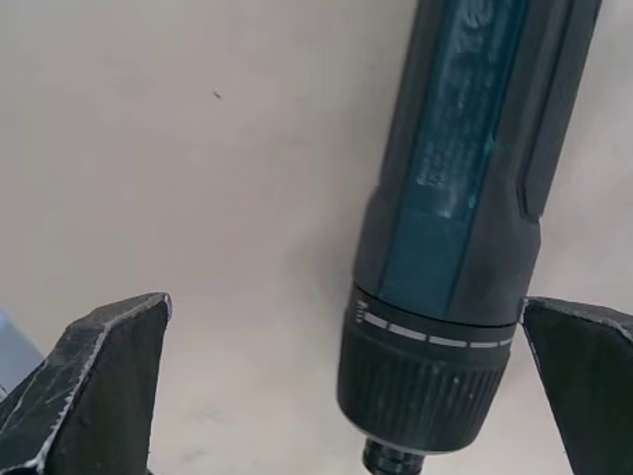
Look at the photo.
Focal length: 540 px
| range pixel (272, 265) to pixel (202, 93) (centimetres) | 4.9 |
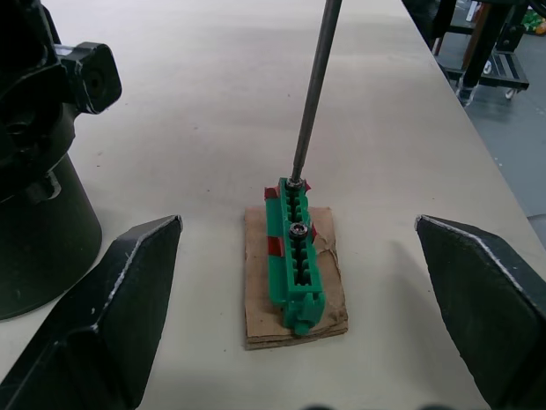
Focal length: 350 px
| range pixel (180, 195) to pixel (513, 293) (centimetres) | 10.7 |
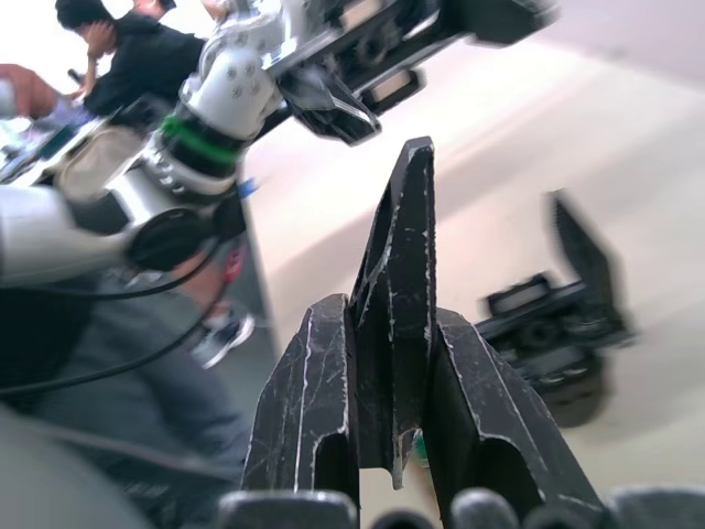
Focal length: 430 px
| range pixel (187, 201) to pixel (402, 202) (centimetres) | 27.5 |
